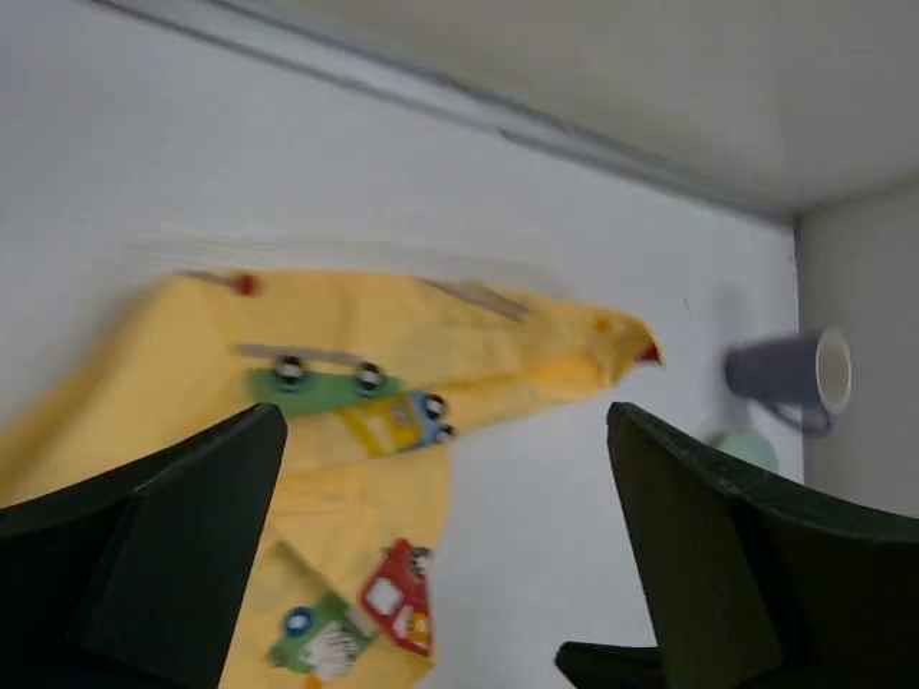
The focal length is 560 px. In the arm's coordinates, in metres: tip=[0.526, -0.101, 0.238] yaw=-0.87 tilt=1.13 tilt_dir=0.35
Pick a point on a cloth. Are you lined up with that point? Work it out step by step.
Cloth: pixel (361, 474)
Where the gripper would land if lowered straight down: (235, 419)
Error right in the image ≈ 0.071 m
Error up in the image ≈ -0.034 m
Image right, in the arm's axes = (cos(yaw), sin(yaw)) = (cos(-0.87), sin(-0.87)) = (0.645, -0.764)
Image up, in the arm's axes = (-sin(yaw), cos(yaw)) = (0.764, 0.645)
Move = error right * image right + error up * image up = 0.071 * (0.645, -0.764) + (-0.034) * (0.764, 0.645) = (0.020, -0.076) m
New position = tip + move = (0.526, -0.101) + (0.020, -0.076) = (0.546, -0.177) m
Distance to move = sqrt(0.020^2 + (-0.076)^2) = 0.079 m
Lined up (within 0.02 m)? 0.079 >= 0.02, so no
